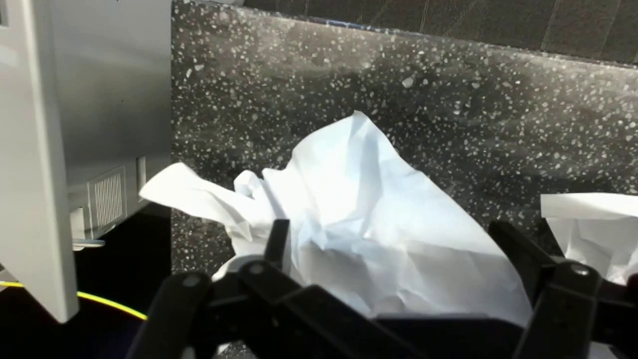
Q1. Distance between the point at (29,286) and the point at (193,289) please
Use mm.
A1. 157 millimeters

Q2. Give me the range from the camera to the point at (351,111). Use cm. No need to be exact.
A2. 20 centimeters

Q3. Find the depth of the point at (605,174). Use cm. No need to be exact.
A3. 19 centimeters

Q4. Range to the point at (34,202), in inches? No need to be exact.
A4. 7 inches

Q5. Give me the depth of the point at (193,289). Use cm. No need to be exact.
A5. 10 centimeters

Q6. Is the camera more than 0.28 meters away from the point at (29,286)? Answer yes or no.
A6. no

